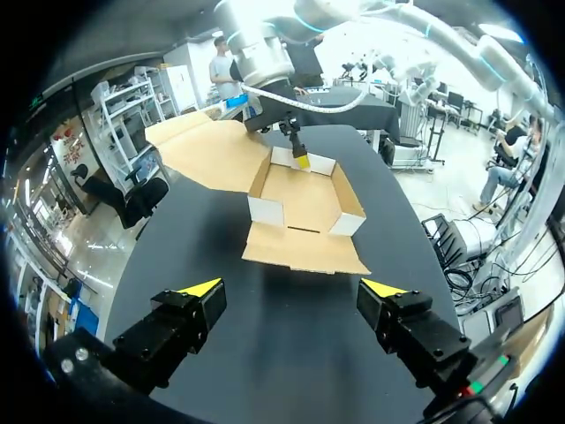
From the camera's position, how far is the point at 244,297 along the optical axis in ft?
0.88

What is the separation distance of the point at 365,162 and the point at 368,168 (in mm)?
28

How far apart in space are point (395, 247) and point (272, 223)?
8.63 inches

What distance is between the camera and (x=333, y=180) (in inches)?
14.86

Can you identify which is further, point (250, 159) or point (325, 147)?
point (325, 147)

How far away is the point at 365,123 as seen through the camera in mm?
1104

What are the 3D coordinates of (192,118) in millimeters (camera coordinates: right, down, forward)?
(-175, -176, 261)

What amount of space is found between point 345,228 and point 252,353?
219 millimetres

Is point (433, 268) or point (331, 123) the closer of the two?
point (433, 268)

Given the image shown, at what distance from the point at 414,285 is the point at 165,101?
3.92 metres

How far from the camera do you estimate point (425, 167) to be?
1.56 m

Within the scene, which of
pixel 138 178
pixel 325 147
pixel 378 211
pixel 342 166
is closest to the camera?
pixel 378 211

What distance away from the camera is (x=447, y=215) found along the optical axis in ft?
3.93

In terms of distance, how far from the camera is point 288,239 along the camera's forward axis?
0.22 metres

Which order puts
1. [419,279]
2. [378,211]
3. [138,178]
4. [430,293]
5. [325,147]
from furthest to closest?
[138,178] → [325,147] → [378,211] → [419,279] → [430,293]

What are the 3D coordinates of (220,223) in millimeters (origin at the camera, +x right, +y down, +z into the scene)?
(-157, 13, 394)

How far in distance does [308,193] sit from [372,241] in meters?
0.14

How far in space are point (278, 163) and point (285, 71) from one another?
197 millimetres

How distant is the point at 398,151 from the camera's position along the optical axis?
1445 mm

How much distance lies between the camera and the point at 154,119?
2.32 m

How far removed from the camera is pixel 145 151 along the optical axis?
2052mm

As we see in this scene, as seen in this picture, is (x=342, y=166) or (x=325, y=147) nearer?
(x=342, y=166)

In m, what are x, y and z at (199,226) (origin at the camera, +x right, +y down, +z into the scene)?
(-0.215, 0.019, 0.399)
